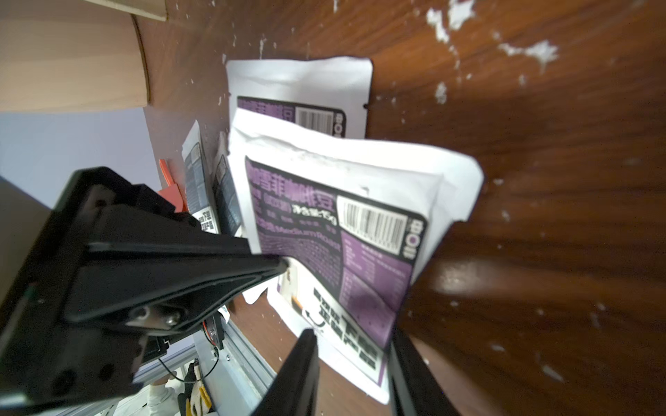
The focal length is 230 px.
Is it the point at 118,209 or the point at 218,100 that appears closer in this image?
the point at 118,209

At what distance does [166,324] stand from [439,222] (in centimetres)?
15.1

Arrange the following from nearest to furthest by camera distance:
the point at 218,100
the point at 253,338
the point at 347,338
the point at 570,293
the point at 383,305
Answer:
the point at 570,293 → the point at 383,305 → the point at 347,338 → the point at 218,100 → the point at 253,338

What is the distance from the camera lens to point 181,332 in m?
0.14

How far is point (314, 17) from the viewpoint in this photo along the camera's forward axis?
115 millimetres

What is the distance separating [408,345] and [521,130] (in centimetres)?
7.0

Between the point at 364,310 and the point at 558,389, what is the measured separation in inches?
2.44

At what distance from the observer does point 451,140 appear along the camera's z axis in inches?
3.09

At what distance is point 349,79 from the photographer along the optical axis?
0.10m

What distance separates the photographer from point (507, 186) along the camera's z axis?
6.9 centimetres

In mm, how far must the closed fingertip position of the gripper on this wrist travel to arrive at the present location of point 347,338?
18

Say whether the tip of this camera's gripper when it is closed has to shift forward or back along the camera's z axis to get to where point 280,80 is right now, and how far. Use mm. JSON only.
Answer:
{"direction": "forward", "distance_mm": 38}

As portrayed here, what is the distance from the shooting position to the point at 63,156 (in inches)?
21.19

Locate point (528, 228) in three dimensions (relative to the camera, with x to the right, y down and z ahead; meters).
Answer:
(0.055, 0.005, 0.067)

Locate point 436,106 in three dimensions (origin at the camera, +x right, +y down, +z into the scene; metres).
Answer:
(0.034, -0.033, 0.081)

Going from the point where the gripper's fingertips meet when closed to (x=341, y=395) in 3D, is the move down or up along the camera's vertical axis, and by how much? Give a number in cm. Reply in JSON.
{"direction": "down", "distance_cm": 6.0}

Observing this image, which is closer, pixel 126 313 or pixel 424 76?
pixel 424 76

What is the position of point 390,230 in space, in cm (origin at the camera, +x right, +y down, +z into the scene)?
(1.8, 0.7, 8.1)

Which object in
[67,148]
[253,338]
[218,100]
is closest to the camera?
[218,100]

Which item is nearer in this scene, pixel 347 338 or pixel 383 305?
pixel 383 305

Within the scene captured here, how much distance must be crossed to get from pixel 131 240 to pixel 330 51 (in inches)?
4.92

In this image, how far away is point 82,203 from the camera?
116 millimetres

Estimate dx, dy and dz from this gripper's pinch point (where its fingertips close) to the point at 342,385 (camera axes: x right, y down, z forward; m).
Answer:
(0.001, 0.052, 0.050)

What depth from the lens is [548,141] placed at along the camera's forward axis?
2.43 inches

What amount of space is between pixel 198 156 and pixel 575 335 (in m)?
0.31

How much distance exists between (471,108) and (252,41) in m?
0.15

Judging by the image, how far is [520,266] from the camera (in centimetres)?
7.0
